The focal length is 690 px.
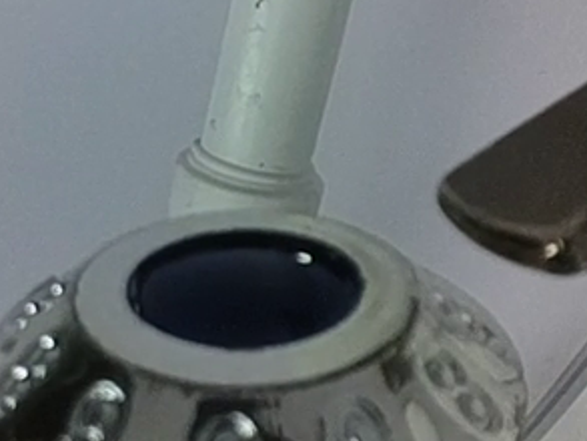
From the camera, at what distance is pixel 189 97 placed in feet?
1.464

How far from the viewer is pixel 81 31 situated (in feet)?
1.356

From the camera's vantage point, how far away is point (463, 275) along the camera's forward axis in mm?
567

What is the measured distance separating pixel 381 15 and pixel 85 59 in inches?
7.62

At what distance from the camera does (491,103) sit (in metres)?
0.462

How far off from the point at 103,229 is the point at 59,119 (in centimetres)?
10.1

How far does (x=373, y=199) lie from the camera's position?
51.2 cm

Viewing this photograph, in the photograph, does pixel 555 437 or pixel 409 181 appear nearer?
pixel 409 181

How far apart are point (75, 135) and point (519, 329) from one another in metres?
0.424

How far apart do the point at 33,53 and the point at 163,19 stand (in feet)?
0.304

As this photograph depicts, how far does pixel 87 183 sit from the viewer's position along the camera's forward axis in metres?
0.492

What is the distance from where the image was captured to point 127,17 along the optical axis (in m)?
0.408

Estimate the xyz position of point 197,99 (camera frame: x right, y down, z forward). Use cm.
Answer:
(-6.3, -8.0, 44.8)

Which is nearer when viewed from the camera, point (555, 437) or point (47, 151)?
point (47, 151)

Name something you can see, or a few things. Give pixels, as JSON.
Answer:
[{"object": "white pipe", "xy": [295, 21]}]

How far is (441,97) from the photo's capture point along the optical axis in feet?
1.502

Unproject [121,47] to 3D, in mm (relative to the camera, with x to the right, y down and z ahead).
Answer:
(-110, -110, 422)
